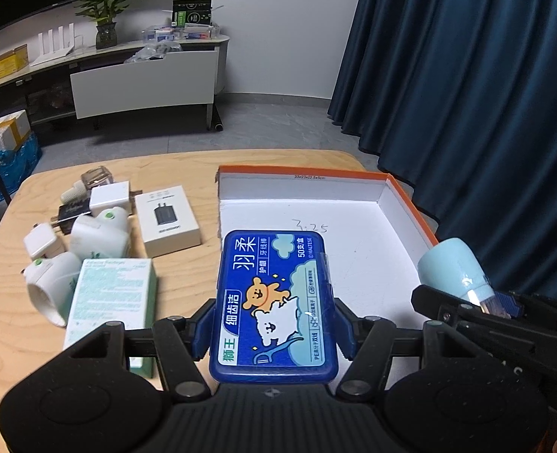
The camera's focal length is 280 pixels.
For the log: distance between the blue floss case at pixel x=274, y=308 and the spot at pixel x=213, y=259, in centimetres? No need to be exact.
Roughly 15 cm.
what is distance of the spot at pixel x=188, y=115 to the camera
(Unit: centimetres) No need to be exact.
Roughly 131 cm.
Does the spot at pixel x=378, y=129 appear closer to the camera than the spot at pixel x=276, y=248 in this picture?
No.
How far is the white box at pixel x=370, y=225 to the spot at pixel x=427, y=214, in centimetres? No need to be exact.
Roughly 86 cm.
